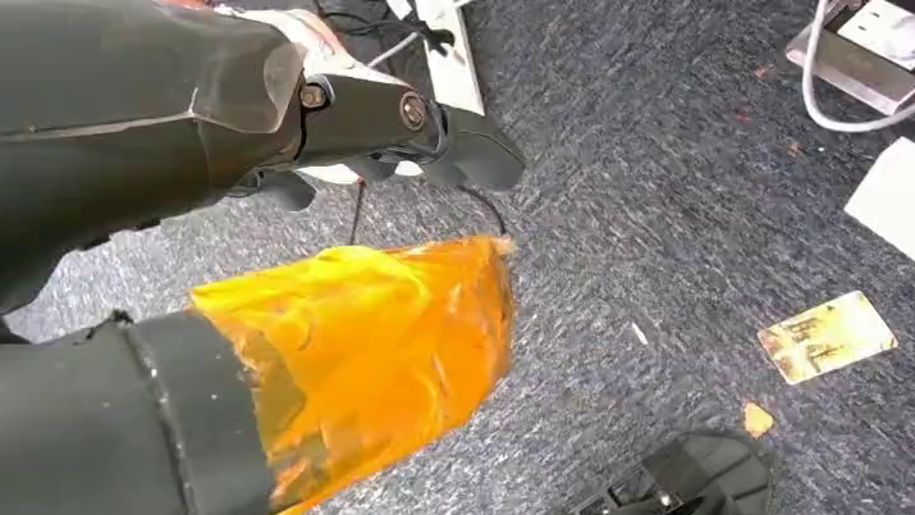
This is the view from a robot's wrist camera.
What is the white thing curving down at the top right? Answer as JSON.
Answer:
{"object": "white cable"}
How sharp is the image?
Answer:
Somewhat soft and grainy
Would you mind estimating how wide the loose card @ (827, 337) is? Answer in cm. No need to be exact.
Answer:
Roughly 5 centimeters
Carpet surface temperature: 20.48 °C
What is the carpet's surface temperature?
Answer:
20.48 °C
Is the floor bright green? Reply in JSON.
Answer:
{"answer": "no"}
